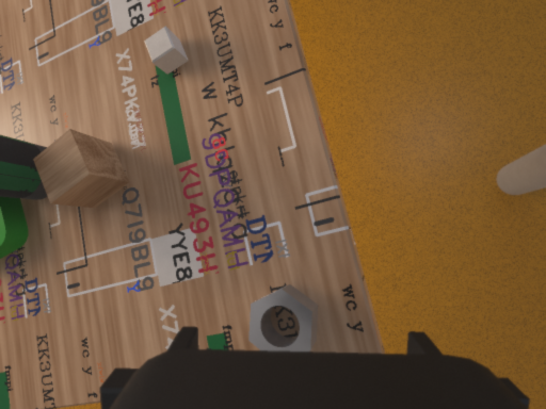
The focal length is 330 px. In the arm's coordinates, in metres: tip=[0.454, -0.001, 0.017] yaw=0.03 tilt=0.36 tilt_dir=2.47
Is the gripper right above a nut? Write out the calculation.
Nut: pixel (267, 330)
Spot straight below the gripper: (326, 308)
Gap right in the image ~ -0.035 m
Gap up in the image ~ -0.014 m
Image right, in the arm's axes = (cos(yaw), sin(yaw)) = (cos(0.03), sin(0.03)) = (1.000, 0.030)
Image up, in the arm's axes = (-sin(yaw), cos(yaw)) = (-0.030, 1.000)
Move = gap right * image right + gap up * image up = -0.035 * (1.000, 0.030) + (-0.014) * (-0.030, 1.000) = (-0.035, -0.015) m
Goal = tip + move = (0.454, -0.001) + (-0.035, -0.015) = (0.419, -0.016) m
Length of the move = sqrt((-0.035)**2 + (-0.015)**2) = 0.038 m
Lined up (within 0.02 m)? 0.038 >= 0.02, so no
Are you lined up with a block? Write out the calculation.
Block: pixel (80, 170)
Spot straight below the gripper: (326, 308)
Gap right in the image ~ -0.164 m
Gap up in the image ~ 0.089 m
Image right, in the arm's axes = (cos(yaw), sin(yaw)) = (cos(0.03), sin(0.03)) = (1.000, 0.030)
Image up, in the arm's axes = (-sin(yaw), cos(yaw)) = (-0.030, 1.000)
Move = gap right * image right + gap up * image up = -0.164 * (1.000, 0.030) + 0.089 * (-0.030, 1.000) = (-0.167, 0.084) m
Goal = tip + move = (0.454, -0.001) + (-0.167, 0.084) = (0.287, 0.083) m
Length of the move = sqrt((-0.167)**2 + 0.084**2) = 0.187 m
Lined up (within 0.02 m)? 0.187 >= 0.02, so no
